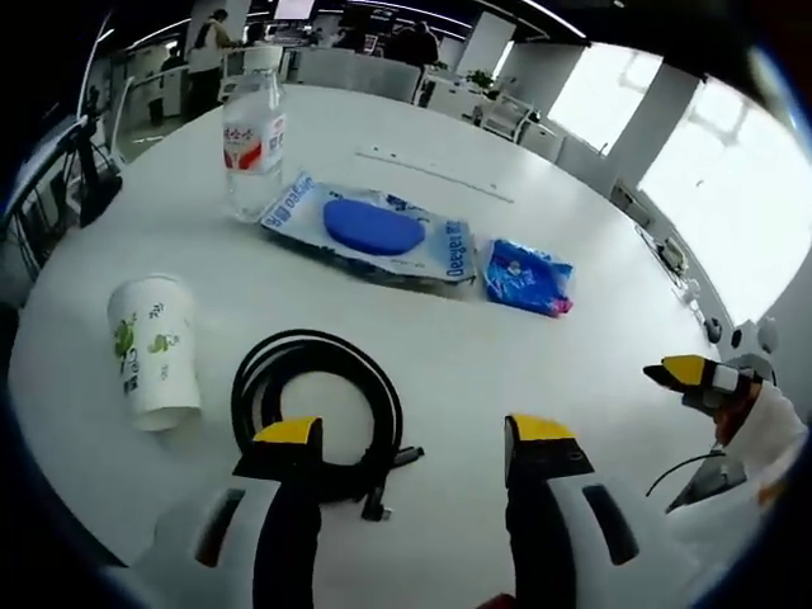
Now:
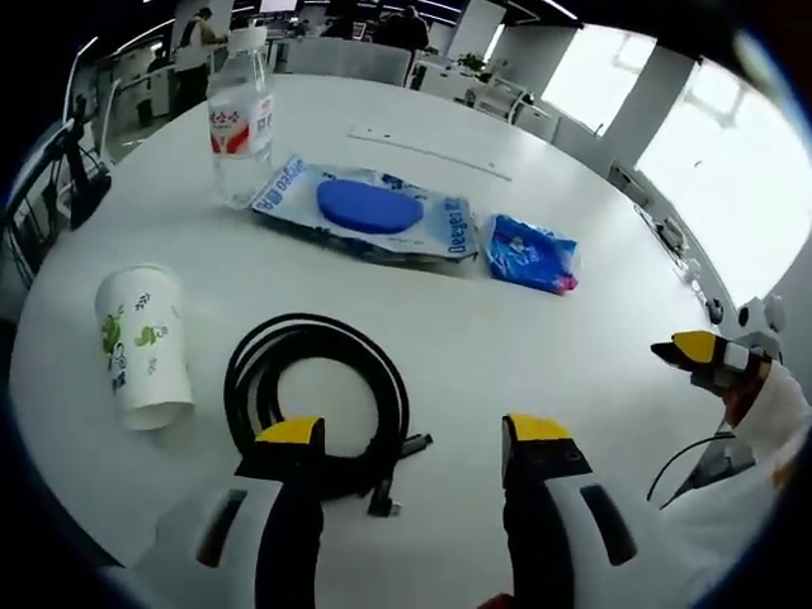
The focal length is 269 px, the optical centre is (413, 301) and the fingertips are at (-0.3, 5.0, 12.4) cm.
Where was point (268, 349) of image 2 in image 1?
[272, 362]
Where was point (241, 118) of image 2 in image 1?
[255, 136]
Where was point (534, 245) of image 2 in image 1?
[531, 268]
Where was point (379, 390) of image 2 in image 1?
[376, 404]
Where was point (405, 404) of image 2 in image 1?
[399, 418]
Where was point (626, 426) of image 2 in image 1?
[621, 445]
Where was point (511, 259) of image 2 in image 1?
[508, 282]
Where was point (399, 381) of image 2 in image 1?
[394, 396]
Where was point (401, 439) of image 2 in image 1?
[394, 450]
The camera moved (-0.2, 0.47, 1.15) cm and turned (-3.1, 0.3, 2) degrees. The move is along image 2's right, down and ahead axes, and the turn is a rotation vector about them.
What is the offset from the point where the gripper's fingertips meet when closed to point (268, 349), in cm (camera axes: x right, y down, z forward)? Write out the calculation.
Match in image 1: (272, 362)
Lens distortion: too large to triangulate
Depth by eye ≈ 14.9 cm
Right of the camera ≈ -9.1 cm
Down from the camera ≈ 3.0 cm
From the fingertips = (right, down, depth) − fingertips = (-9.1, 3.0, 14.9) − (-0.3, 5.0, 12.4) = (-8.8, -2.0, 2.5) cm
Would the fingertips close on that exact spot? no
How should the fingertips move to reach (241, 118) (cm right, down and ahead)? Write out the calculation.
Match in image 1: (255, 136)
Lens distortion: too large to triangulate
Depth by eye ≈ 13.8 cm
Right of the camera ≈ -13.3 cm
Down from the camera ≈ -14.1 cm
From the fingertips = (right, down, depth) − fingertips = (-13.3, -14.1, 13.8) − (-0.3, 5.0, 12.4) = (-13.0, -19.1, 1.4) cm
Would the fingertips close on that exact spot? no
